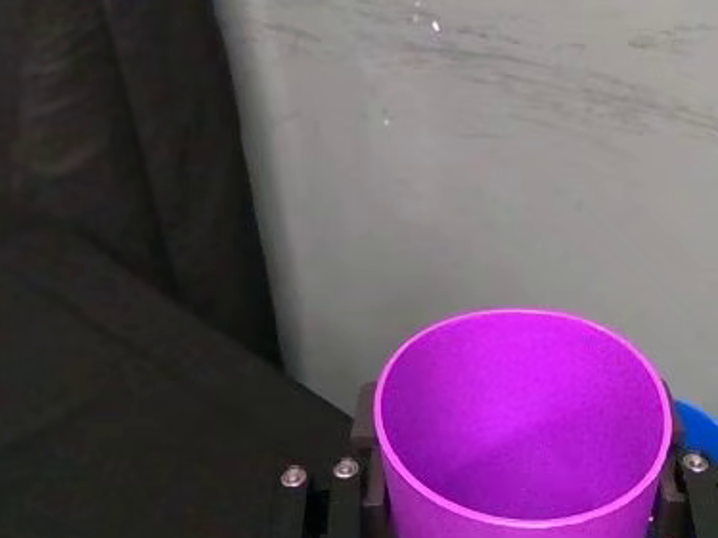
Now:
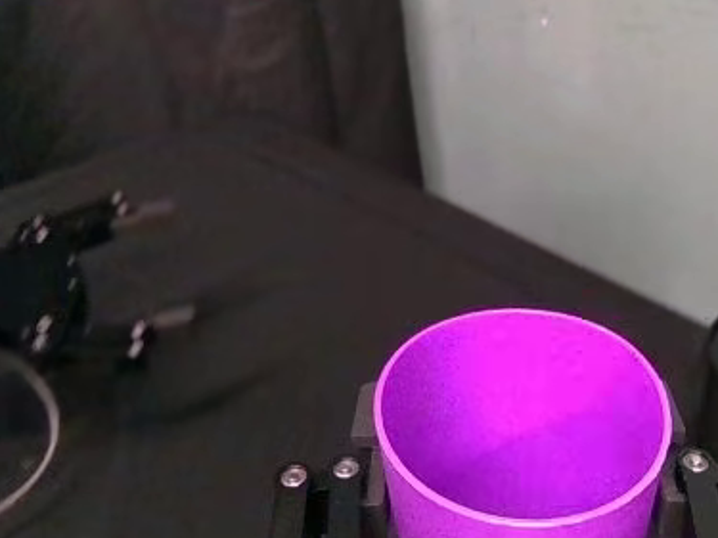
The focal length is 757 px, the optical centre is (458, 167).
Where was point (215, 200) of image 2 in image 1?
out of view
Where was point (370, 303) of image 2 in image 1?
[121, 515]
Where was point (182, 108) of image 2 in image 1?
out of view
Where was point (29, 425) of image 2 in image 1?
out of view
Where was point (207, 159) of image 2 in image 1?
out of view
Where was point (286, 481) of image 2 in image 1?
on the gripper
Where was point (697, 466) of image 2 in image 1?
on the gripper
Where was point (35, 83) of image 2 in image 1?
out of view
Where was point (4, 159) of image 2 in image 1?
out of view
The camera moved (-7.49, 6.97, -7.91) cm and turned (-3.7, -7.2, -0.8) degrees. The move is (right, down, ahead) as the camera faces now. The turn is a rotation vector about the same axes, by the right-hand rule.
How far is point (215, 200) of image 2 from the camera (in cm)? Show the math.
Same point in image 1: out of view, so can't triangulate
Depth by eye: about 69.5 cm
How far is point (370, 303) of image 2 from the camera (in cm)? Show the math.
Same point in image 1: (121, 515)
Lens distortion: small
With the camera's turn undone = (121, 515) rotated by (3.7, 7.2, 0.8) degrees = (232, 440)
Disparity in x = 232 - 370 = -138 px
Pixels from centre = 232 - 458 = -226 px
Depth = (focal length * move right - pixels from centre * move ahead) / disparity = (757 * (-7.49) - (-226) * (-7.91)) / (-138) = (-5669.93 - 1787.66) / (-138) = -7457.59 / (-138) = 54.0 cm
